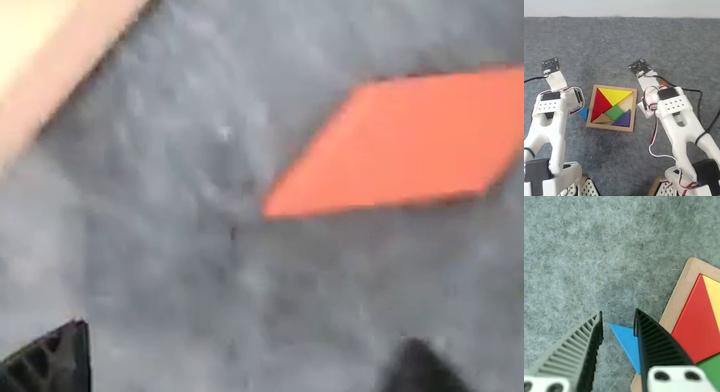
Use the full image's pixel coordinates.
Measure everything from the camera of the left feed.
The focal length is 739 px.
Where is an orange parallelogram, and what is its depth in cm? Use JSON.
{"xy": [427, 135], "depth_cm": 15.6}
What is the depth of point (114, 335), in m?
0.167
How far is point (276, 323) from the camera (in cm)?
17.0
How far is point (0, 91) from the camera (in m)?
0.154
